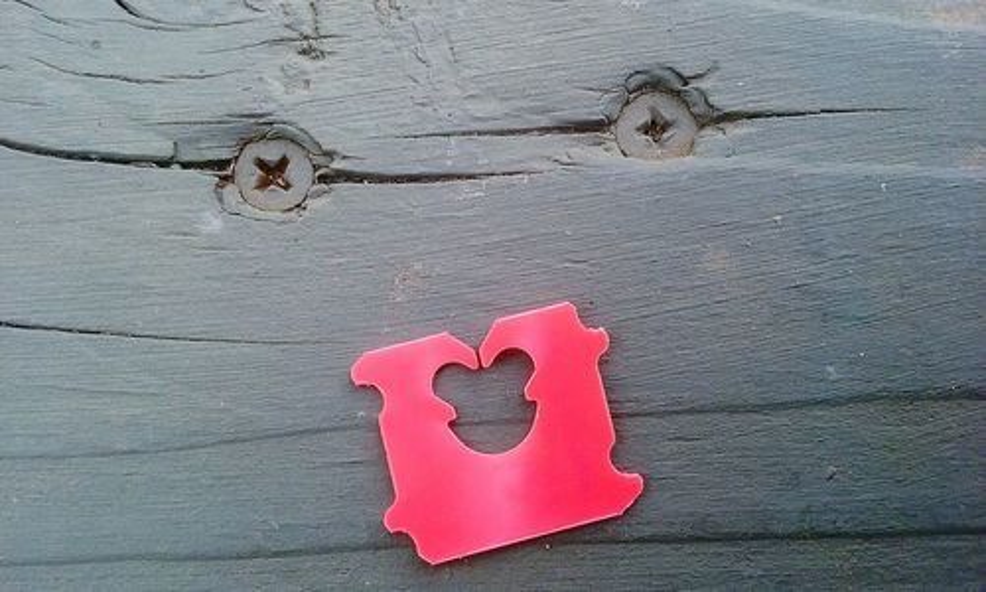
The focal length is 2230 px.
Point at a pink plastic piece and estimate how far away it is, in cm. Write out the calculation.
Pixel: (515, 476)
Edges: (391, 466), (608, 413)
Size in pixels = √((608 − 391)² + (466 − 413)²) = 223 px
Actual size ≈ 2.2 cm
Distance from the camera = focal length × actual size / size in pixels = 2230 × 2.2 / 223 = 22.0 cm
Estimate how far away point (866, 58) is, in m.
0.225
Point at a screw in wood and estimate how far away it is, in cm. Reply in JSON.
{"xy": [655, 127], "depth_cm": 22.4}
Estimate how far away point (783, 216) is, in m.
0.221
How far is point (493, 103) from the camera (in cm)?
22.2
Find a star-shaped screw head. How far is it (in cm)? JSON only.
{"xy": [273, 174], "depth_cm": 22.1}
